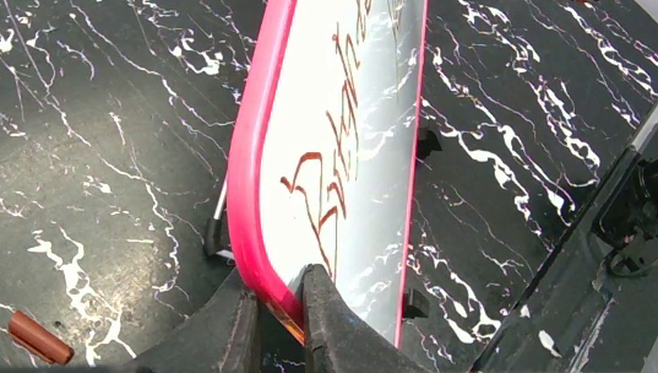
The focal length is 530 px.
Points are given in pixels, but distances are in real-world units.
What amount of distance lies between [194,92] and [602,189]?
40.9 cm

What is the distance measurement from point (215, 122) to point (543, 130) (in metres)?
0.33

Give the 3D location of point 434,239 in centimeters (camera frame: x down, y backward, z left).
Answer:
(4.4, -44.6, -8.6)

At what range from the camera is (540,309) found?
461 mm

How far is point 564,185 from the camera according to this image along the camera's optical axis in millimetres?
528

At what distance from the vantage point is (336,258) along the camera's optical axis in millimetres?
179

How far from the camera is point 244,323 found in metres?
0.10

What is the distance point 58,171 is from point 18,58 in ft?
0.31

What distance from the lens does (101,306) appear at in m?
0.33

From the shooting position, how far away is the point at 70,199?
0.34 m

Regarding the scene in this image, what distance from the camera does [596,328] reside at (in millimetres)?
475

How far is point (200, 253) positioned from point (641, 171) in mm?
431

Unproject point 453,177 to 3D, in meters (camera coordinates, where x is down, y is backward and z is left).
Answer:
(-0.008, -0.480, -0.110)

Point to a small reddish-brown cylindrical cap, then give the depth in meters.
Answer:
(39, 338), 0.297 meters

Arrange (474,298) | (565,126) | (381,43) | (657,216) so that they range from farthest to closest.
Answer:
(565,126) → (657,216) → (474,298) → (381,43)

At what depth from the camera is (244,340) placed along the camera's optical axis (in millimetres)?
99

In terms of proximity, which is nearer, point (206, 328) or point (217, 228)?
point (206, 328)
